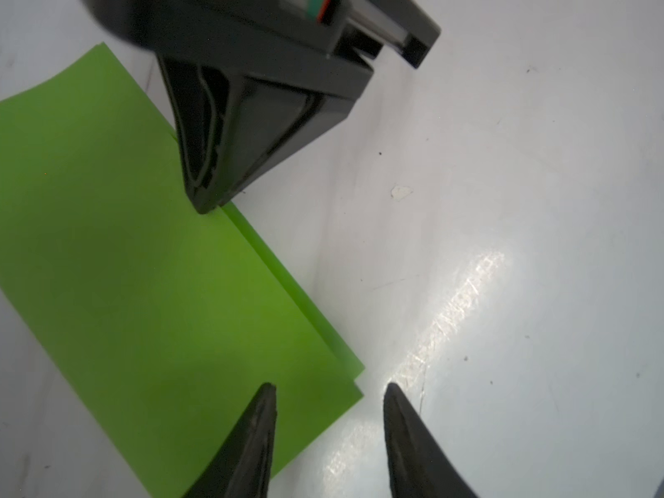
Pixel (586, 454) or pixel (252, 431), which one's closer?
Pixel (252, 431).

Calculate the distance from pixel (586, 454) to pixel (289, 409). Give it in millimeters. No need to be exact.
Approx. 140 mm.

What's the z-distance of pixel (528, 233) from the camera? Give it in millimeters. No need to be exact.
Approx. 138 mm.

